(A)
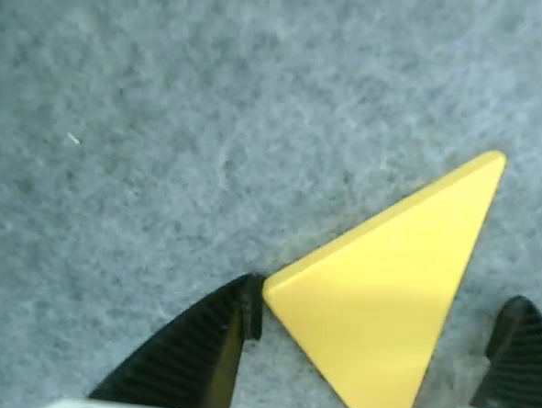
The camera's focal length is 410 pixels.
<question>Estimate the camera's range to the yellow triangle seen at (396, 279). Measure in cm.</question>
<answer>10.4 centimeters</answer>
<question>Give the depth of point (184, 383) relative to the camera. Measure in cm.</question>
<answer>8.3 centimeters</answer>
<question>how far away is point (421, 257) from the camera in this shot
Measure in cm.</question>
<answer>10.1 centimeters</answer>
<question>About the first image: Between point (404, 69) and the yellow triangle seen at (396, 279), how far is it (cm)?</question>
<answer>5.1 centimeters</answer>
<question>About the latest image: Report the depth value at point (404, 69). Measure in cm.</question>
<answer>9.3 centimeters</answer>
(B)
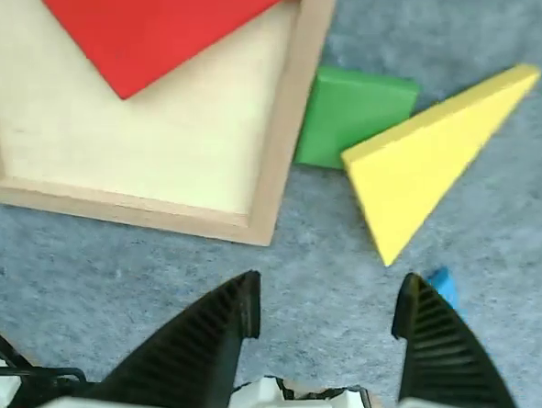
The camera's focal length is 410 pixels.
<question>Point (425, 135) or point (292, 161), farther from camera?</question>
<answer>point (292, 161)</answer>
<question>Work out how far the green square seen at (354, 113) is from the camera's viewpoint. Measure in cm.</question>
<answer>14.1 centimeters</answer>
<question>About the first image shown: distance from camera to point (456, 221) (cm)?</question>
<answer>9.8 centimeters</answer>
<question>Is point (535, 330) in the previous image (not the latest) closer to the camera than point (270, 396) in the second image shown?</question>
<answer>yep</answer>
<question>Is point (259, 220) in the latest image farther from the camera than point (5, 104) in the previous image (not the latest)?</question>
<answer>yep</answer>
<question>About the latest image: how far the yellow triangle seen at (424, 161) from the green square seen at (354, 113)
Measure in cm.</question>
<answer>3.1 centimeters</answer>
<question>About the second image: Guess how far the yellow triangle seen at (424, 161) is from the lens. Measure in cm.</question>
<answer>14.5 centimeters</answer>
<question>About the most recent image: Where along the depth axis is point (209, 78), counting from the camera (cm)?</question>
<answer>14.3 centimeters</answer>
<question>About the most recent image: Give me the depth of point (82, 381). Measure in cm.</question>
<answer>25.5 centimeters</answer>
